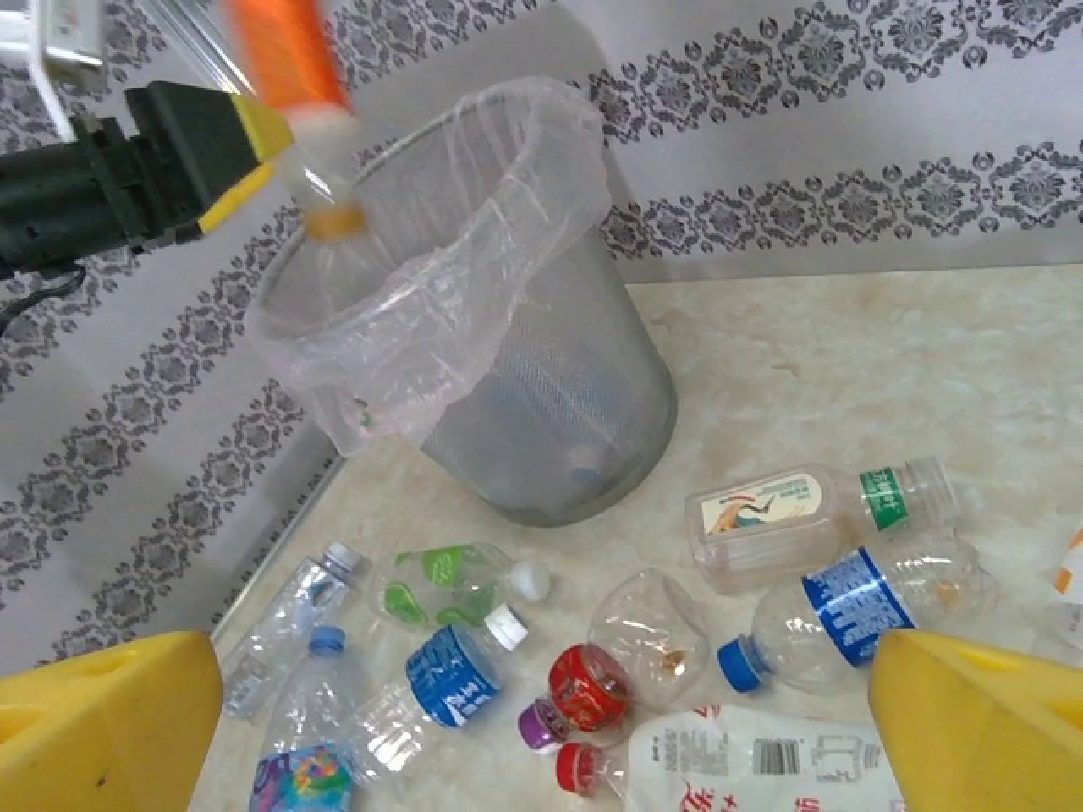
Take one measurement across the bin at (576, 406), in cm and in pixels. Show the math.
Actual size ≈ 36.2 cm
Edges: (370, 164), (637, 482)
Apparent size = √((637 − 370)² + (482 − 164)²) = 415 px
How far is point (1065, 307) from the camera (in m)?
0.472
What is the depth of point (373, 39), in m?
0.652
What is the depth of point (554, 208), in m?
0.401
